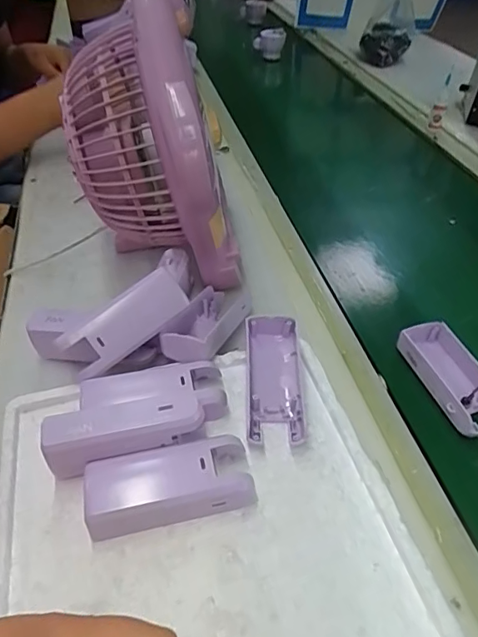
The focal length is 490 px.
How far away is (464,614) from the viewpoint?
30.5 centimetres

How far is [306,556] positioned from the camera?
0.316m

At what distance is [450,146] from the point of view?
31.51 inches

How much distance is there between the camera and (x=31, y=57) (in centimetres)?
86.7

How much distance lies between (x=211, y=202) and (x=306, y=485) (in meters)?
0.239

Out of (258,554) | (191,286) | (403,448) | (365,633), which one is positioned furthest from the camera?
(191,286)

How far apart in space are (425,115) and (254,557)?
2.682 feet

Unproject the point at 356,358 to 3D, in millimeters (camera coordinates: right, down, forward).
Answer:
(109, 37, 460)

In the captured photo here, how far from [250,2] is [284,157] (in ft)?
1.612

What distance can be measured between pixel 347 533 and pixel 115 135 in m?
0.342

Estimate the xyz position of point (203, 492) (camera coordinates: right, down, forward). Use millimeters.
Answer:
(-23, 111, 318)

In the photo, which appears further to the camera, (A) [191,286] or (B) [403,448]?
(A) [191,286]

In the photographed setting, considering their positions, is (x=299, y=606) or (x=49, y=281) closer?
(x=299, y=606)

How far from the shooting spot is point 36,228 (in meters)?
0.589

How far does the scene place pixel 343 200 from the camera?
1.838 m

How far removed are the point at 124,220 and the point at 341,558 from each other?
32.6 centimetres

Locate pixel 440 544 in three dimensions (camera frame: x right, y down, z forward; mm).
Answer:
(136, 153, 341)

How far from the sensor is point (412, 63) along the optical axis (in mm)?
1079

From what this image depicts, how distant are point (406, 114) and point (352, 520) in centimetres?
76.9

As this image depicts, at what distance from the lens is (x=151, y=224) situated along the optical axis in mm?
456

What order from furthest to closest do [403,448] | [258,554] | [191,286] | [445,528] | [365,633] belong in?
[191,286], [403,448], [445,528], [258,554], [365,633]

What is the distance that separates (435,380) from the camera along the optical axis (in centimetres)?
42.1
